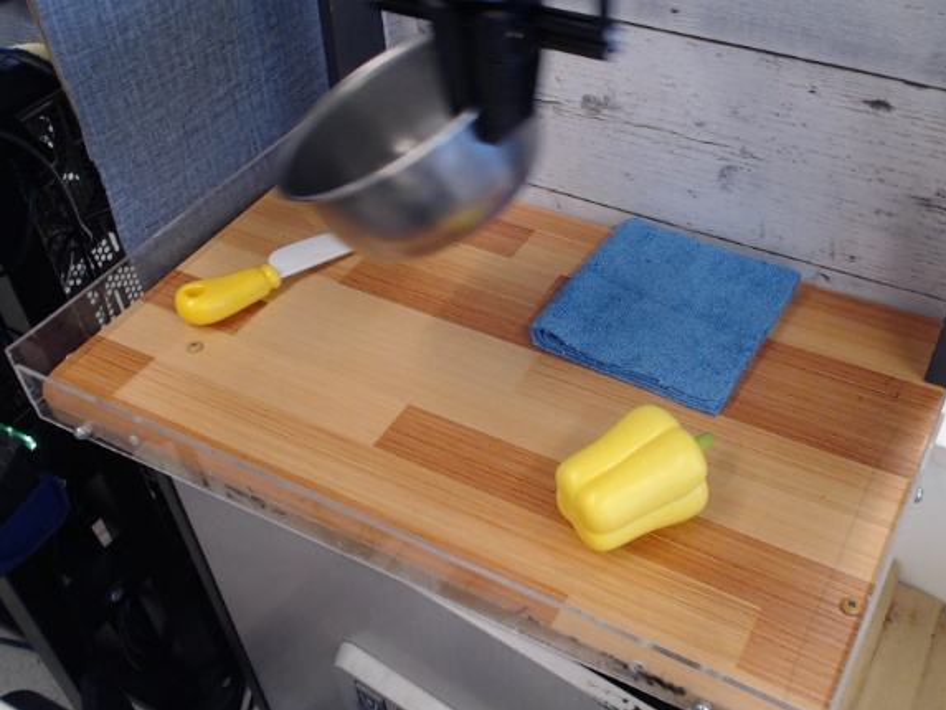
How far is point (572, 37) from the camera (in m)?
0.339
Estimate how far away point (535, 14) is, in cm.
34.4
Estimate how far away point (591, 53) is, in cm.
33.8
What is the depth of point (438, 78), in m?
0.370
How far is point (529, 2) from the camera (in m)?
0.343
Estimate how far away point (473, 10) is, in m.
0.355
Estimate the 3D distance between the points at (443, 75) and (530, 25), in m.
0.040
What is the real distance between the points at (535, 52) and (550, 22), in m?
0.019
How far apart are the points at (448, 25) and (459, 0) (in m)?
0.011
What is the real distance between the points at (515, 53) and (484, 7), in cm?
2.1
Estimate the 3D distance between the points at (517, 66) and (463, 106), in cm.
3.2
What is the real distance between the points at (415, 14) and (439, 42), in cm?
2.1
